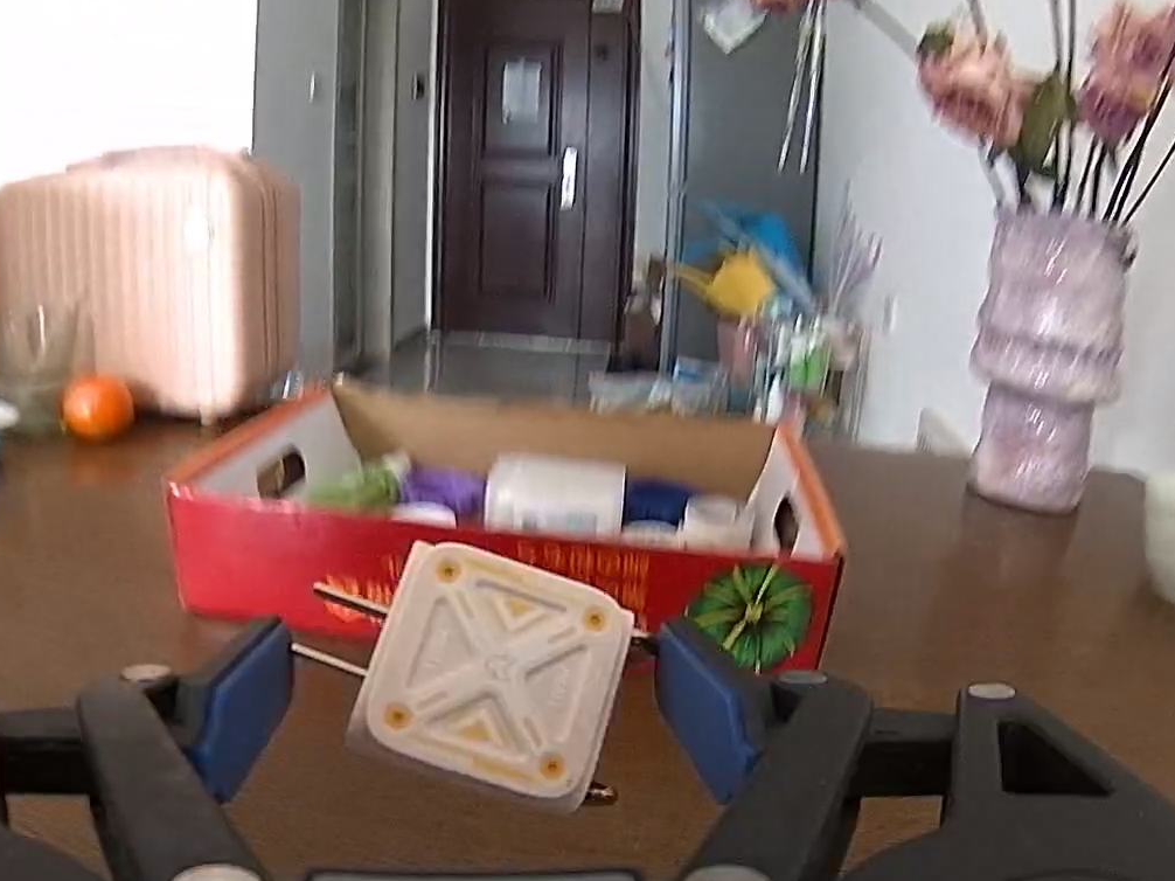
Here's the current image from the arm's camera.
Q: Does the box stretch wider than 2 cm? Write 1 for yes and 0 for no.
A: 1
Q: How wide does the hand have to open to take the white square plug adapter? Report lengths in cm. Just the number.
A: 3.7
